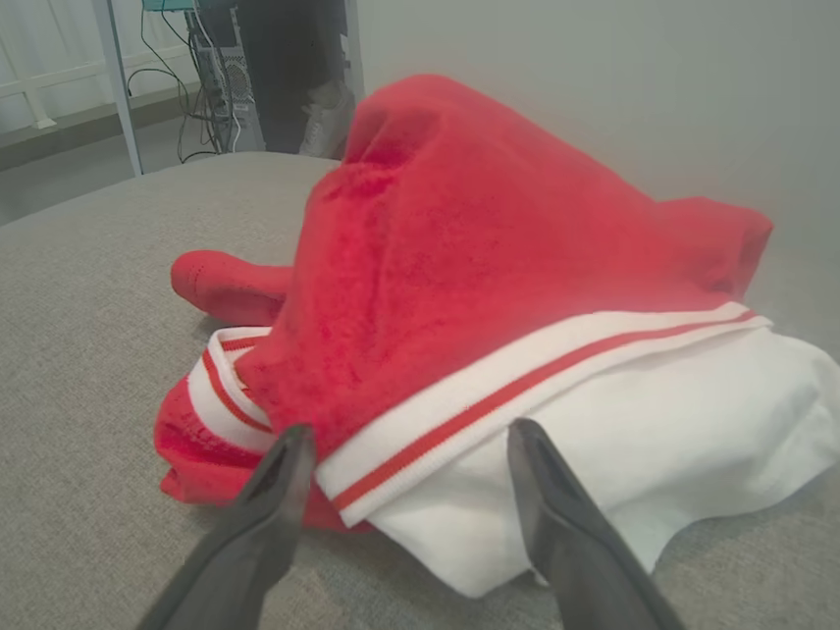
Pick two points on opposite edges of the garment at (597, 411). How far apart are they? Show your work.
Real span ≈ 16.0 cm
Edges: (290, 278), (788, 494)
Span in pixels = √((788 - 290)² + (494 - 278)²) = 543 px
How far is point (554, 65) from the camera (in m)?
0.591
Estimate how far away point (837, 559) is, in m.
0.147
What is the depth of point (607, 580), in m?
0.068
